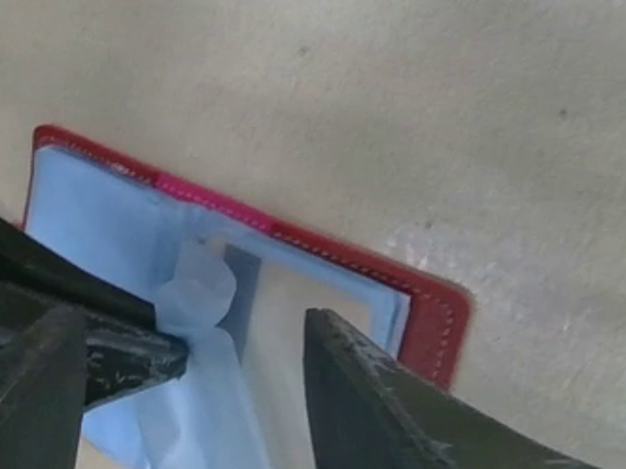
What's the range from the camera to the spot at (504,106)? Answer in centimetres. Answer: 19.4
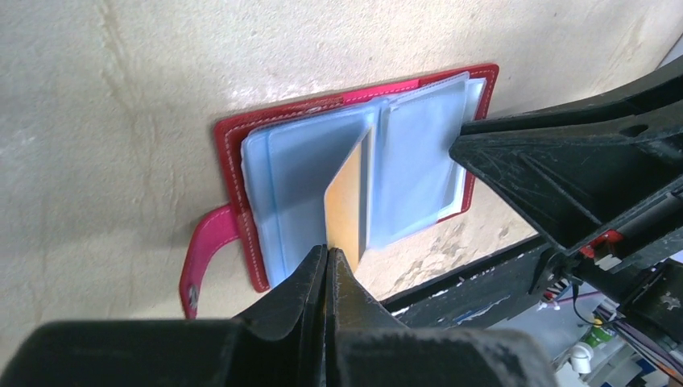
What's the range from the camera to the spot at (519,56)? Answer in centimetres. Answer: 20.5
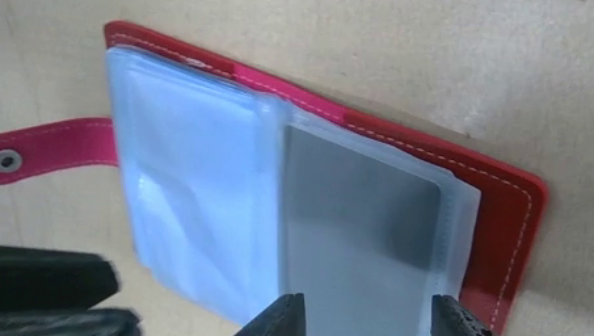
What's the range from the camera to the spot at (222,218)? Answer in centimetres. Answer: 20.2
